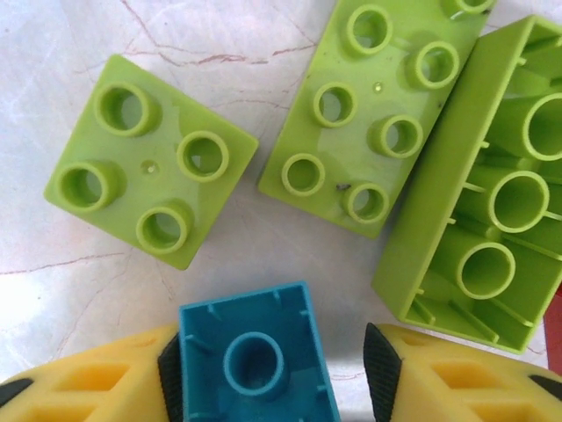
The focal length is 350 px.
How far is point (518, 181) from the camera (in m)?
0.072
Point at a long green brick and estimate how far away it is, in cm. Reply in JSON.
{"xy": [492, 211], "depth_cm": 7.1}
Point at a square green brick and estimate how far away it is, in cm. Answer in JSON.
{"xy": [149, 171], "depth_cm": 6.6}
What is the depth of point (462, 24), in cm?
7.3
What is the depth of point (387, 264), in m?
0.083
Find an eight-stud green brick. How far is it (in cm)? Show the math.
Position in the image: (378, 114)
Endpoints: (310, 63), (434, 123)
Size in the image = √((434 - 310)² + (123 - 63)²) = 138 px
Physical size ≈ 3.1 cm
Depth = focal length · physical size / size in the image = 350 · 3.1 / 138 = 7.9 cm
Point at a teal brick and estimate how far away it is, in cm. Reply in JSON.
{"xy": [255, 360], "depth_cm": 8.8}
